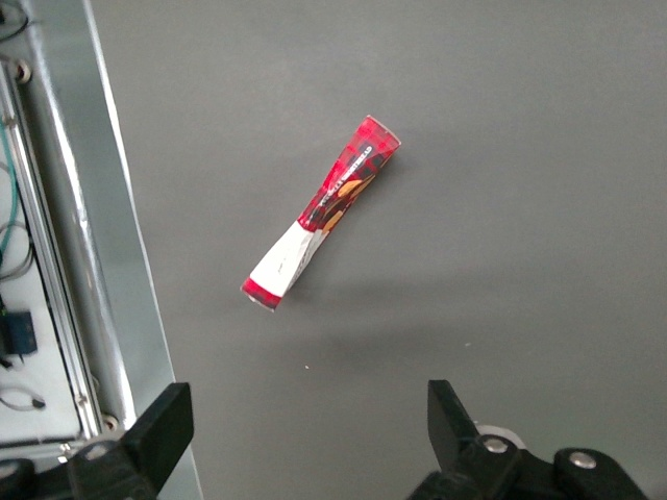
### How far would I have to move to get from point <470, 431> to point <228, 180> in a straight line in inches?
17.1 inches

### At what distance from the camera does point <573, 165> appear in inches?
18.9 inches

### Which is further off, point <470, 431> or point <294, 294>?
point <294, 294>

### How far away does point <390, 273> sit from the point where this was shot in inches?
20.0 inches

